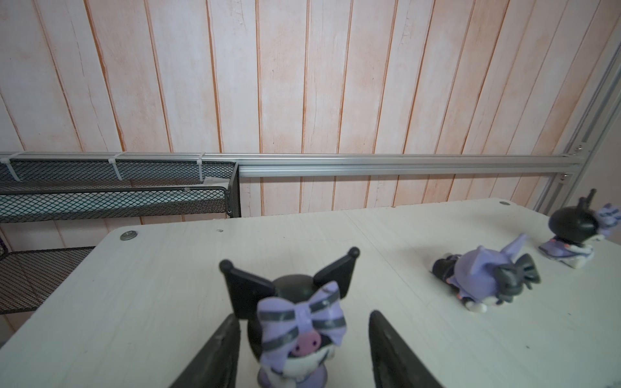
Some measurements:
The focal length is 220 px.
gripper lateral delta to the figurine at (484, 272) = right by 0.11 m
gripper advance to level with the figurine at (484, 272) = 0.04 m
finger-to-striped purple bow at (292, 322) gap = 0.03 m
